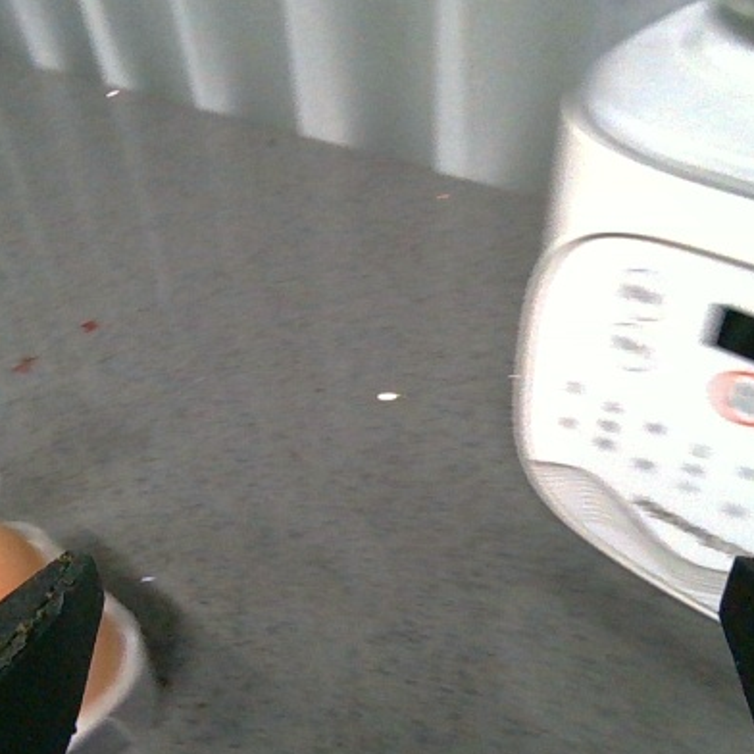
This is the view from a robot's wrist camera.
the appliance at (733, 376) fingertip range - 153 millimeters
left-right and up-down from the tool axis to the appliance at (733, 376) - 101 millimeters to the right, 28 millimeters down
